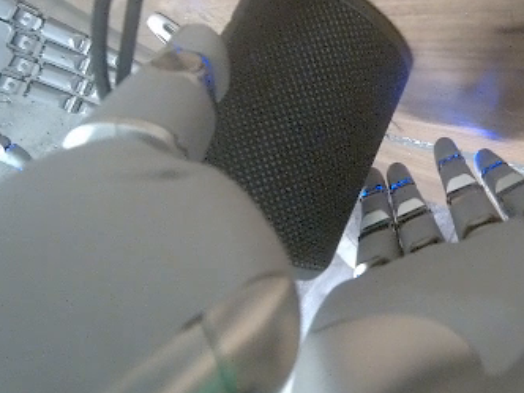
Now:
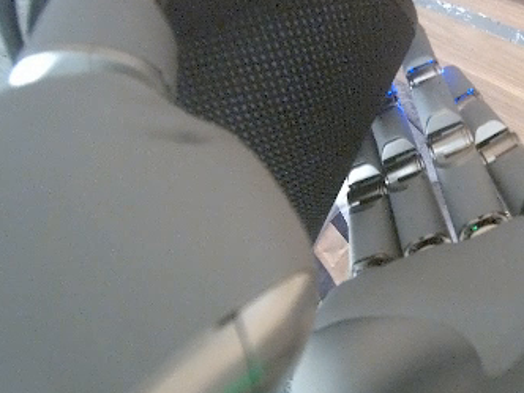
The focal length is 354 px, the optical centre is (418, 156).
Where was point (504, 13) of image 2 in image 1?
[461, 144]
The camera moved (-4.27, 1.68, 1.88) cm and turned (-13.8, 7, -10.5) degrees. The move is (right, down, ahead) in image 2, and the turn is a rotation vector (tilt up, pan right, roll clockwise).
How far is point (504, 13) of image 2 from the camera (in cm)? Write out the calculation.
Same point in image 1: (461, 144)
Lens distortion: small, but non-square pixels can throw off triangulation
Estimated depth ≈ 20.0 cm
